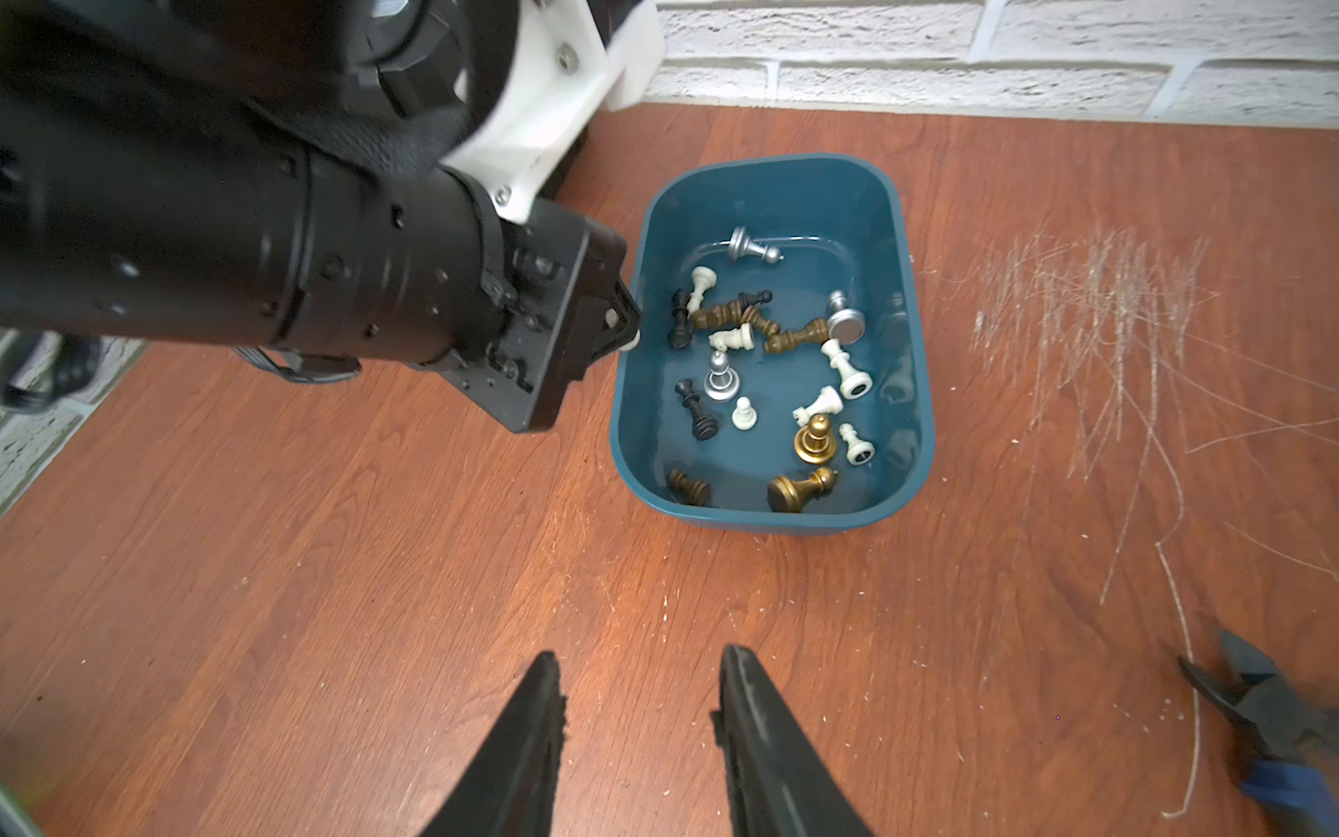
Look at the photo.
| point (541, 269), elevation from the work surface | 195 millimetres |
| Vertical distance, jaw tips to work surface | 188 millimetres |
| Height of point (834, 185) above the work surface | 53 millimetres |
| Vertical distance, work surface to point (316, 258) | 230 millimetres |
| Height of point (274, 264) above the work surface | 235 millimetres |
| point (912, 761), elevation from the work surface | 0 millimetres |
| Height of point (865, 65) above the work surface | 18 millimetres |
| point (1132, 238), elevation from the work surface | 0 millimetres |
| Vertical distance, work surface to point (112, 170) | 261 millimetres |
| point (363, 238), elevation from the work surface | 227 millimetres |
